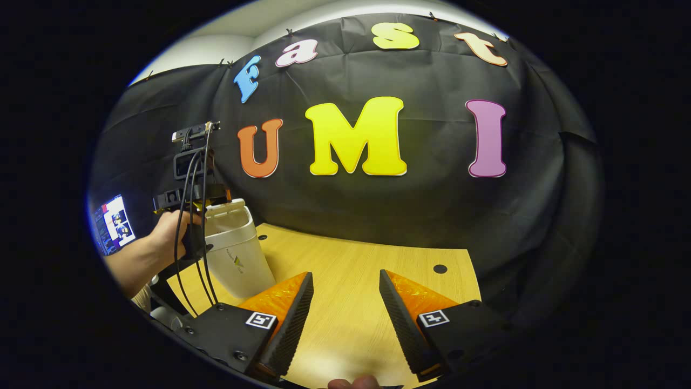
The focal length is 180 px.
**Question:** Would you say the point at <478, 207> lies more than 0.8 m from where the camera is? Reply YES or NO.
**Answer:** NO

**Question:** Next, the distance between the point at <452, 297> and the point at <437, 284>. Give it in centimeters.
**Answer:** 8.1

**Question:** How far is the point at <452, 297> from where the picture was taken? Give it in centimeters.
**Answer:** 38.6

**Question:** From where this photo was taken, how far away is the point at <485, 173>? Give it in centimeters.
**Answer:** 42.1

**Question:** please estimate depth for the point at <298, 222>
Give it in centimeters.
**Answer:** 81.2

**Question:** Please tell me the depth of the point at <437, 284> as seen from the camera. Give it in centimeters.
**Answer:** 45.6

